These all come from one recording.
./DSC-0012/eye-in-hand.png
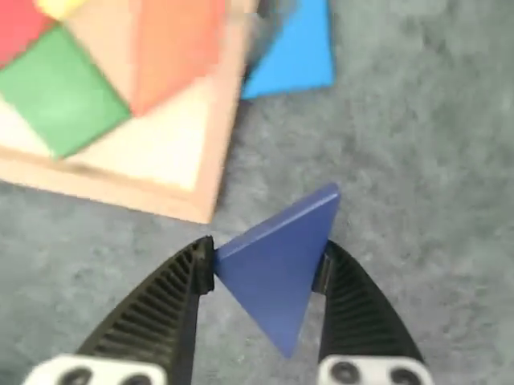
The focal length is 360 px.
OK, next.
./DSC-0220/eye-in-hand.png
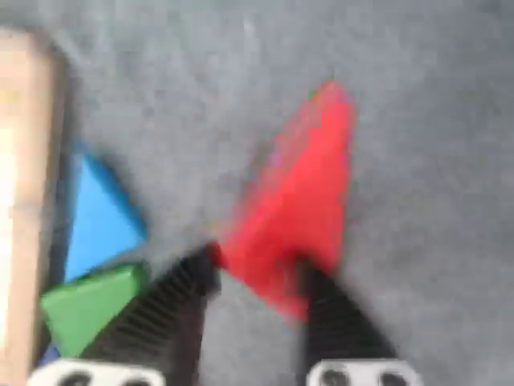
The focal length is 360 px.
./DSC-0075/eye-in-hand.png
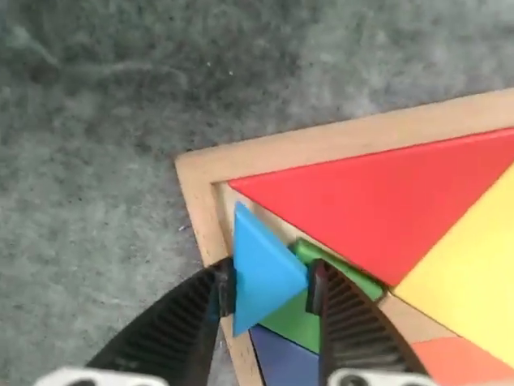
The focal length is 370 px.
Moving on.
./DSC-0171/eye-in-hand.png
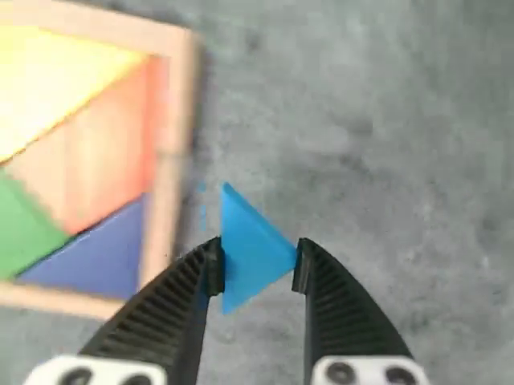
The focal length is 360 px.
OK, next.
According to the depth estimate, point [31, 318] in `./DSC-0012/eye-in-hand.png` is seventeen centimetres from the camera.
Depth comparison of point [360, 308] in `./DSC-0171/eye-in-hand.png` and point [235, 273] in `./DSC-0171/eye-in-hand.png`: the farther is point [235, 273] in `./DSC-0171/eye-in-hand.png`.
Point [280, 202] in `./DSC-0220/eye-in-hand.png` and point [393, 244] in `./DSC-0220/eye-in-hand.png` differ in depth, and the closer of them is point [280, 202] in `./DSC-0220/eye-in-hand.png`.
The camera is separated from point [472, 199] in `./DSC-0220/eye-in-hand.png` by thirteen centimetres.
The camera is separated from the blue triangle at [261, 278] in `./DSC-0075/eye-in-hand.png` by twelve centimetres.
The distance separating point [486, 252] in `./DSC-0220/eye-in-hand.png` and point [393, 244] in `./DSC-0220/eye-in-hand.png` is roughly three centimetres.
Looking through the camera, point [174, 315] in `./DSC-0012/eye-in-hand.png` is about nine centimetres away.
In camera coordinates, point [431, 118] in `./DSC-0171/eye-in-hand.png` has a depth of thirteen centimetres.
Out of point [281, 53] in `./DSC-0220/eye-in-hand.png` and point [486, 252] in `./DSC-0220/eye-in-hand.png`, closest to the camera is point [281, 53] in `./DSC-0220/eye-in-hand.png`.
